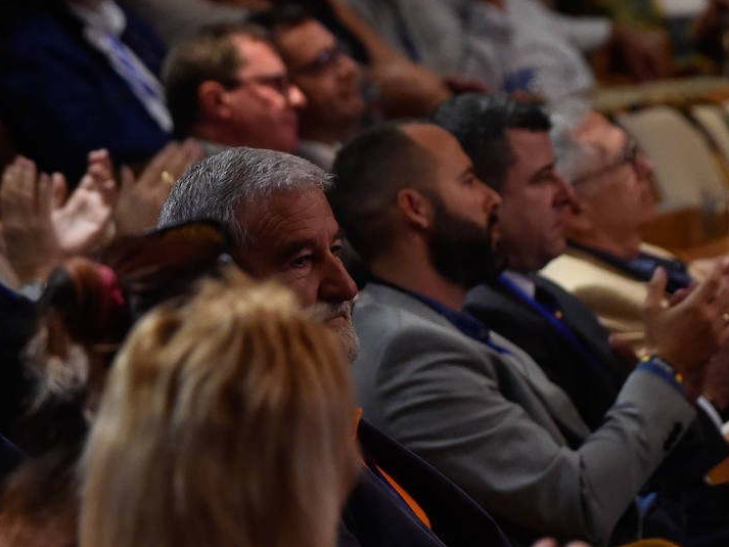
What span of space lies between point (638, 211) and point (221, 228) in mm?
4660

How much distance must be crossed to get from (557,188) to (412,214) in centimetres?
87

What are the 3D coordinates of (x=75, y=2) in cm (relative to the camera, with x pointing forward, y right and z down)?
(968, -83, -78)

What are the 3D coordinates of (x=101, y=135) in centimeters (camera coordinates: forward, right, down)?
(892, -70, -37)

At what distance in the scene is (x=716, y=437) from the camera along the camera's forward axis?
6637mm

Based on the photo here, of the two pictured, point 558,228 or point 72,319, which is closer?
point 72,319

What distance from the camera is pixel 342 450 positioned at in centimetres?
297

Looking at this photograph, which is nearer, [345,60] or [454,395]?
[454,395]

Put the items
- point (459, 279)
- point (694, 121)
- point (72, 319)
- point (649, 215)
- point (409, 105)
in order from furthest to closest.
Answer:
point (694, 121)
point (409, 105)
point (649, 215)
point (459, 279)
point (72, 319)

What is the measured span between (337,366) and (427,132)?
3.56 metres

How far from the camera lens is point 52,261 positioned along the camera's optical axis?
23.3 ft

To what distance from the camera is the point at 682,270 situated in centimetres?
809

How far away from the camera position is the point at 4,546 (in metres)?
3.28

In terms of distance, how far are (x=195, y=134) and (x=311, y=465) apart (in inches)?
206

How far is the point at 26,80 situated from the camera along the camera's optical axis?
9101 mm

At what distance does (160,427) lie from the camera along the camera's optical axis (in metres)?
2.86

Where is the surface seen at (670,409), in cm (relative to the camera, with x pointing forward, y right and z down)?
(589, 53, 24)

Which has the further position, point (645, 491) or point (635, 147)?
point (635, 147)

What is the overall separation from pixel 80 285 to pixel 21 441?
0.22 m

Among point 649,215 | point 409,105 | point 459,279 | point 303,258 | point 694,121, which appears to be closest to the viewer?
point 303,258

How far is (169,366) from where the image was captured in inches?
114

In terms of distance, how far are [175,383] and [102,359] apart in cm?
27

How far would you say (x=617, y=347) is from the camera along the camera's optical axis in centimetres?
699
